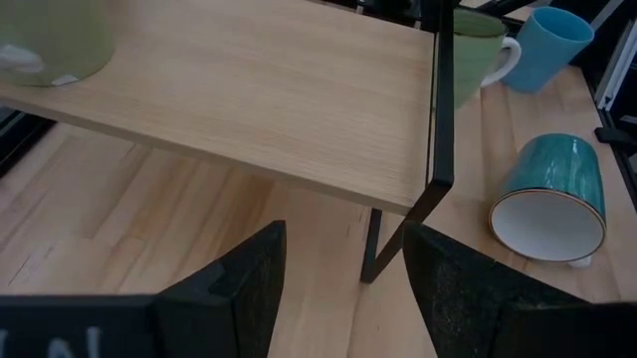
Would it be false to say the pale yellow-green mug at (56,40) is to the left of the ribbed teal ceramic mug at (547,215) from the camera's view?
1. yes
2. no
2
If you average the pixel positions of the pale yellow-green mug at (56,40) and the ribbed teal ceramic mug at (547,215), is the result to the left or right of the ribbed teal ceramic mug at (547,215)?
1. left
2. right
1
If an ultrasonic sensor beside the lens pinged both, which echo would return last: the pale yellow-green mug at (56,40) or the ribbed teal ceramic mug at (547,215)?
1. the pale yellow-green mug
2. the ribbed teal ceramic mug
2
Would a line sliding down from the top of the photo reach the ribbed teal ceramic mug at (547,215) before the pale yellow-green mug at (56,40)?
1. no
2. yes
1
